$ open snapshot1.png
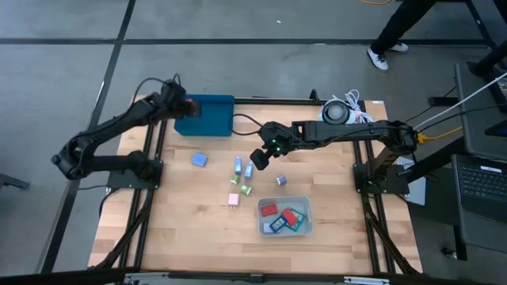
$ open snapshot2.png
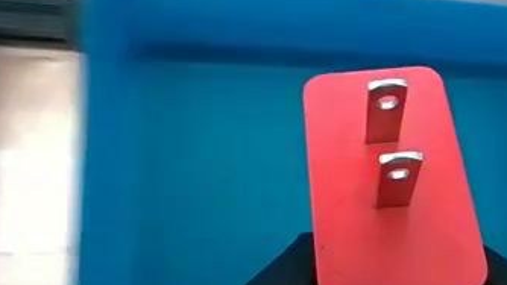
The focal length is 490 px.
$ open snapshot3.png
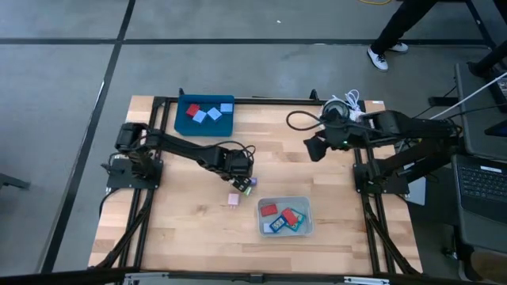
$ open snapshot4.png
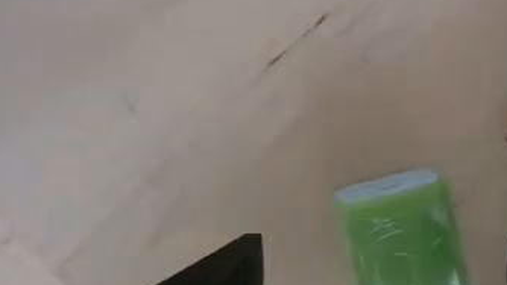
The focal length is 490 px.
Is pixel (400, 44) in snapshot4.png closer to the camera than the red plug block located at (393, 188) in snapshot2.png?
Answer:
No
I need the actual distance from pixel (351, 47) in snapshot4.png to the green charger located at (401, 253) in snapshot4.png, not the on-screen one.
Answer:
5.9 centimeters
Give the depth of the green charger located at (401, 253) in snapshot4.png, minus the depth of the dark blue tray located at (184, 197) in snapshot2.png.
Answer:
-13.1 centimeters
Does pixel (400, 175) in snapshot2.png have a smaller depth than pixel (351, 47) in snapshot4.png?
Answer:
Yes
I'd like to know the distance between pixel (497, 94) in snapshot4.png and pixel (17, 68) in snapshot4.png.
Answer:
13.5 centimeters
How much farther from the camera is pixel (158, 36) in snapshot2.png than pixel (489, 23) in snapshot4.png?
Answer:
12.2 centimeters
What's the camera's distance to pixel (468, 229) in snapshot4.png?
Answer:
13.9 centimeters
